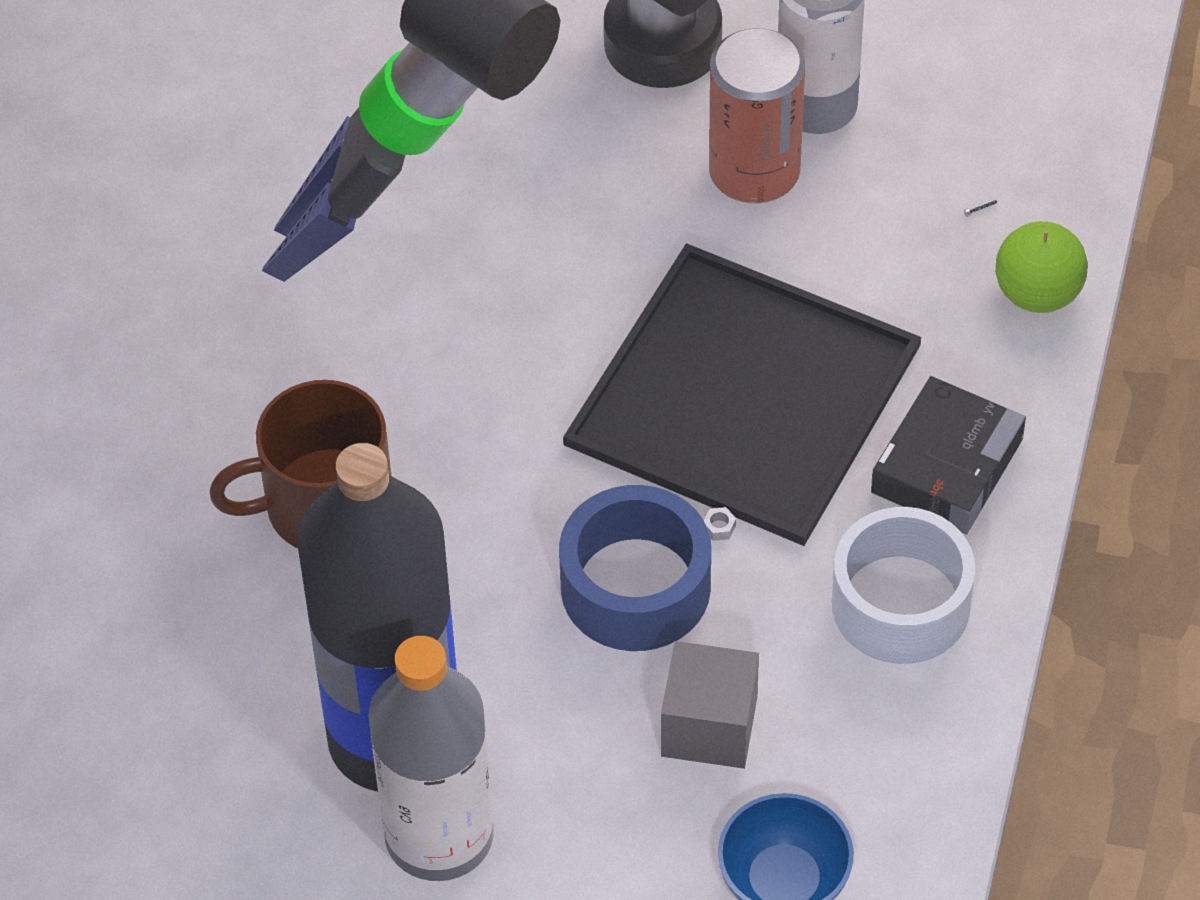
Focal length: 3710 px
The estimated depth of the can at (x=756, y=115) from the camera is 2.57 m.
The range from the camera to the nut at (x=720, y=516) is 2.50 m.
The nut at (x=720, y=516) lies at a distance from the box at (x=948, y=453) of about 0.16 m.
